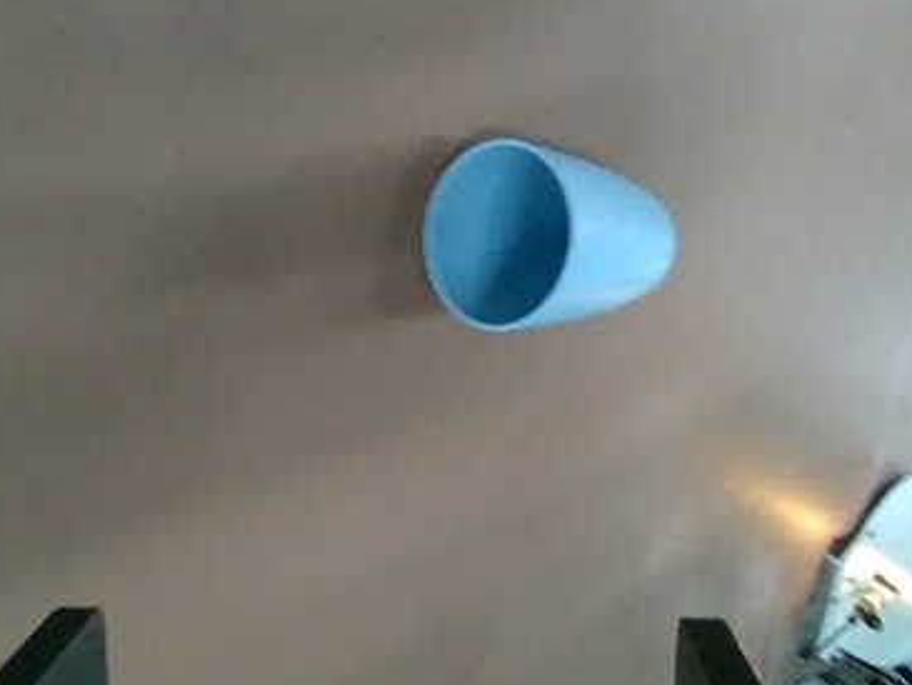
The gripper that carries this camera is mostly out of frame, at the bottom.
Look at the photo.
1. Which way and how far, horizontally and vertically, to line the fingers up with the light-blue cup at (540, 233)?
1: right 2.0 in, down 2.8 in
2: right 2.0 in, up 2.8 in
3: left 2.0 in, down 2.8 in
4: left 2.0 in, up 2.8 in
2
2. How far does the hand need to go straight ahead to be even with the light-blue cup at (540, 233)?
1: 21.9 in
2: 12.0 in
2
